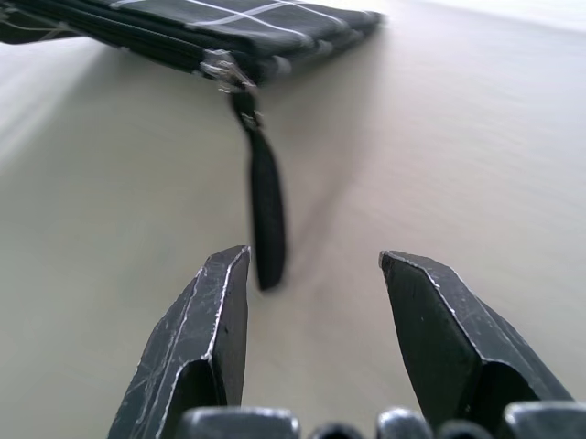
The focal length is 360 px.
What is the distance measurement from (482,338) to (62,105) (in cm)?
28.3

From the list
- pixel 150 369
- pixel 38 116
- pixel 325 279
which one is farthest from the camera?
pixel 38 116

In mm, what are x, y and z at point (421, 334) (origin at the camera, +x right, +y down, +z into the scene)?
(28, 24, 74)

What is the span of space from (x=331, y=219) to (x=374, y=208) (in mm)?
18

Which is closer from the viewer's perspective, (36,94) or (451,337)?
(451,337)

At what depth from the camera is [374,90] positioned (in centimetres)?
18.2

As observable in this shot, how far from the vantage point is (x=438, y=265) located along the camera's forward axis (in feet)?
0.26

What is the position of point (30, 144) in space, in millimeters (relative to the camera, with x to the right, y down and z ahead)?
(-168, -48, 233)

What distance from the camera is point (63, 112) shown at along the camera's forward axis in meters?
0.24

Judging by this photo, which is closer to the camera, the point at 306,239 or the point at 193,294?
the point at 193,294

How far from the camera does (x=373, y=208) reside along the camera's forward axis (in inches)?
5.78

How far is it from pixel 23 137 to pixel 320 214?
0.22 metres

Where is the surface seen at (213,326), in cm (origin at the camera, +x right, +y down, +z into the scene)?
(-1.3, 1.8, 6.2)

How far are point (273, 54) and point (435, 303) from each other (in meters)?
0.10

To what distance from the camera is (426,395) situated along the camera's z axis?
2.85 inches

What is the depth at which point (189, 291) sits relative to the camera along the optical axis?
70mm

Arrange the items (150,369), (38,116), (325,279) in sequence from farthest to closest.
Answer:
1. (38,116)
2. (325,279)
3. (150,369)

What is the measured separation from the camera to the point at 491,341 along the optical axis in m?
0.06

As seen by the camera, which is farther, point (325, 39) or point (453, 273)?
point (325, 39)

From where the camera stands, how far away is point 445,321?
6.5 centimetres

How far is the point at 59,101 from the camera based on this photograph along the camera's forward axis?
0.25 meters

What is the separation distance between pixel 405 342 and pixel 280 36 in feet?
0.36

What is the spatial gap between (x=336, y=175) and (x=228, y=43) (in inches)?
2.69
